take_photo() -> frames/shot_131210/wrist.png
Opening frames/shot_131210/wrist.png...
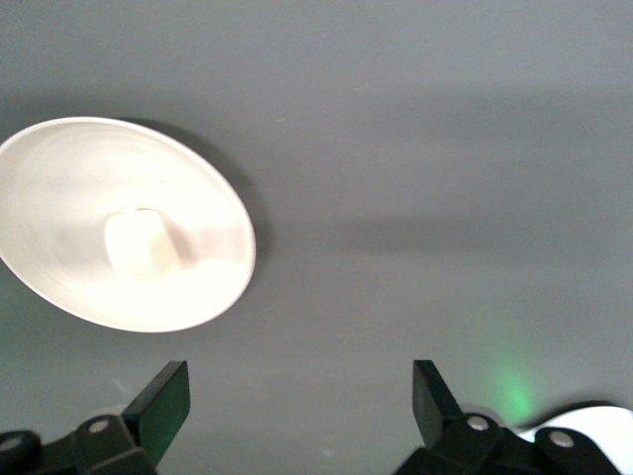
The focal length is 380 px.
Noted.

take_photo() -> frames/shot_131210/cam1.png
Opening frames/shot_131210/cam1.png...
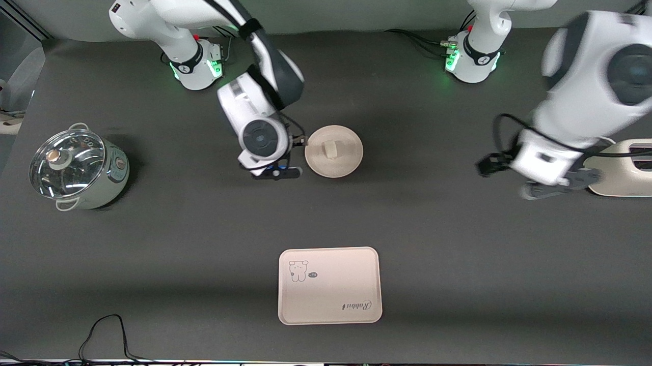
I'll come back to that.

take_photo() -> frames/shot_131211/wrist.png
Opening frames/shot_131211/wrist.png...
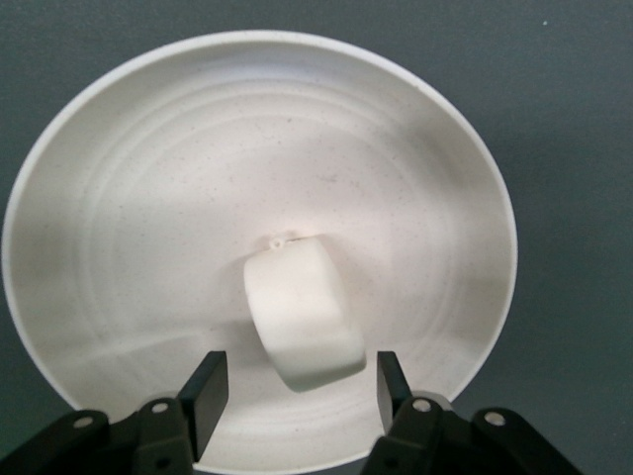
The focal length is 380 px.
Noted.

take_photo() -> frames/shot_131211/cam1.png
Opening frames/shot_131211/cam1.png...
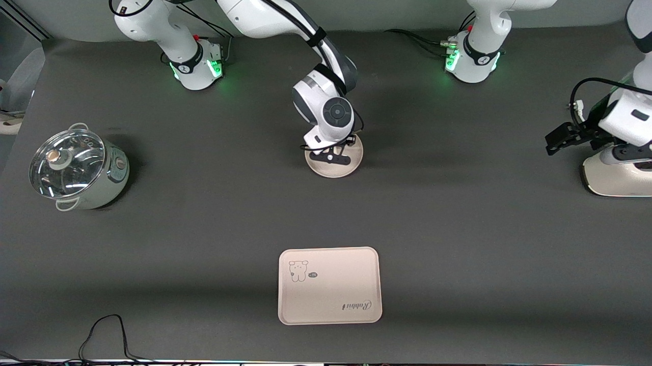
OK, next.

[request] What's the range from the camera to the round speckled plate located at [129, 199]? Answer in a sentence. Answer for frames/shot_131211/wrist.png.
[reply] Measured from the camera, the round speckled plate located at [129, 199] is 6.1 in away.
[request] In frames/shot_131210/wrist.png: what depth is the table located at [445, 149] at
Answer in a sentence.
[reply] The table located at [445, 149] appears at a camera distance of 11.7 in.
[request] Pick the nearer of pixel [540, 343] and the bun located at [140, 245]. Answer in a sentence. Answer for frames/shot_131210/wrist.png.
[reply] From the camera's viewpoint, the closer of pixel [540, 343] and the bun located at [140, 245] is the bun located at [140, 245].
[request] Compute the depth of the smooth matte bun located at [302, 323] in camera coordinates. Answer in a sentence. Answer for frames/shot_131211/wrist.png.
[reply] The smooth matte bun located at [302, 323] has a depth from the camera of 5.5 in.
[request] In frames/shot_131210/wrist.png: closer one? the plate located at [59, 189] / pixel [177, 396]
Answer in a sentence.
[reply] Between the plate located at [59, 189] and pixel [177, 396], the one closer to the camera is pixel [177, 396].
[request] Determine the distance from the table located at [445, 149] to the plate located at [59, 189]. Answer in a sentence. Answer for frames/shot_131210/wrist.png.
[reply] In the real scene, the table located at [445, 149] and the plate located at [59, 189] are separated by 11.9 in, point to point.
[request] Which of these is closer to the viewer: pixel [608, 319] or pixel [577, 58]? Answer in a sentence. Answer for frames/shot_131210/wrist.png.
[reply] Of pixel [608, 319] and pixel [577, 58], the one in front from the camera's view is pixel [577, 58].
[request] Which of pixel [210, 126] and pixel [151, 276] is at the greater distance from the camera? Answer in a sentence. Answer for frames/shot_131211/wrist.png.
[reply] From the camera's viewpoint, the farther of pixel [210, 126] and pixel [151, 276] is pixel [151, 276].
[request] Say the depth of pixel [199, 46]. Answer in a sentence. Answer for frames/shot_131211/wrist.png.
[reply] The depth at pixel [199, 46] is 4.6 in.
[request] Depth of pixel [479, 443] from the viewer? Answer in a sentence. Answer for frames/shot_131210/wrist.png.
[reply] Pixel [479, 443] lies at roughly 3.8 in from the camera.
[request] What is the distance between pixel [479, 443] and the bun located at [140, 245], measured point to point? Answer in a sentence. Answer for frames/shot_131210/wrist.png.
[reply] The distance separating pixel [479, 443] and the bun located at [140, 245] is roughly 10.3 in.
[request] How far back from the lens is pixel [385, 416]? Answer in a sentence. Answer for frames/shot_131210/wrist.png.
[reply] The depth at pixel [385, 416] is 19.4 in.
